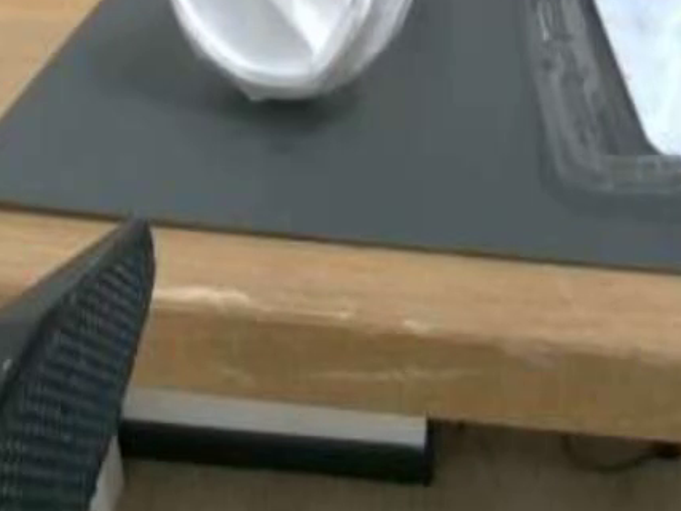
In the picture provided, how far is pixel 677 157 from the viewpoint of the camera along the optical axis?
22.1cm

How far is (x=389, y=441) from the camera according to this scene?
1.120 metres

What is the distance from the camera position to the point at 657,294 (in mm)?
200

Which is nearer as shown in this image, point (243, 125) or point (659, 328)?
point (659, 328)

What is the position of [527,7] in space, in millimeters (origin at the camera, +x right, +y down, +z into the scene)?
(76, -76, 307)

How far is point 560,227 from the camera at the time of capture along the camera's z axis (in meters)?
0.218

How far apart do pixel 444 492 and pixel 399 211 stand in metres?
0.929

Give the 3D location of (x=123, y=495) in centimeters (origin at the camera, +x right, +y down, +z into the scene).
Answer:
(-29.5, 24.3, 111.7)

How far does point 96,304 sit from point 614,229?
6.26 inches

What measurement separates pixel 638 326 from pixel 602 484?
1002 millimetres

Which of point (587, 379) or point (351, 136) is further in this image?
point (351, 136)

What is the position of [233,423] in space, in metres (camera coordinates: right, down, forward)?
(-0.149, 0.177, 1.142)

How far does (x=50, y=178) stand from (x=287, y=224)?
0.077 meters

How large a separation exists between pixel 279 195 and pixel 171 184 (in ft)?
0.109

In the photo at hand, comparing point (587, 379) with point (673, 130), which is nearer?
point (587, 379)

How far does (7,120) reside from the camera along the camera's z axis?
0.265m

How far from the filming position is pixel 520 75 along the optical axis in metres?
0.283

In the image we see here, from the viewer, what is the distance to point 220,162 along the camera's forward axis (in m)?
0.245

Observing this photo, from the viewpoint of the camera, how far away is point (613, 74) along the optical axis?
0.879 ft

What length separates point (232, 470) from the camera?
114.0 cm

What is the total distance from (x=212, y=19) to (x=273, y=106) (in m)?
0.034
